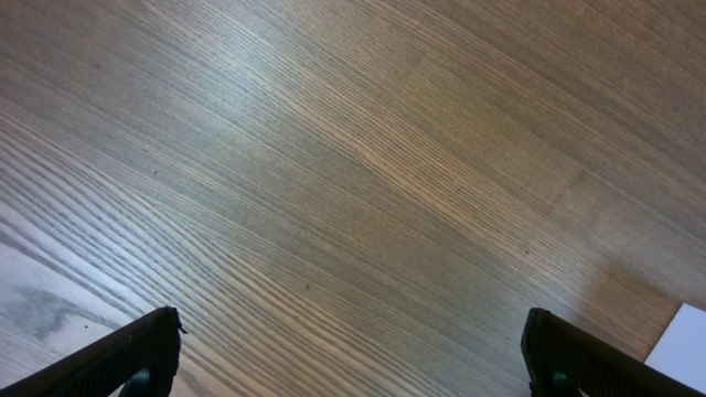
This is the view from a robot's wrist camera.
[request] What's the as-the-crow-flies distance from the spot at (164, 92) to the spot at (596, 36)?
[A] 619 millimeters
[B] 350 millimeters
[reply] [B] 350 millimeters
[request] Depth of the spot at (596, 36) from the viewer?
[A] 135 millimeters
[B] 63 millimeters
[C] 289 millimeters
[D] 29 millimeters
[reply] [C] 289 millimeters
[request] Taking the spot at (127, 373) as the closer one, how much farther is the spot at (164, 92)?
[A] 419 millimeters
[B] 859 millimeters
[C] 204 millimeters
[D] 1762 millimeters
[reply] [C] 204 millimeters
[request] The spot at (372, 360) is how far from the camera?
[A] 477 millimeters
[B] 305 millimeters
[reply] [B] 305 millimeters
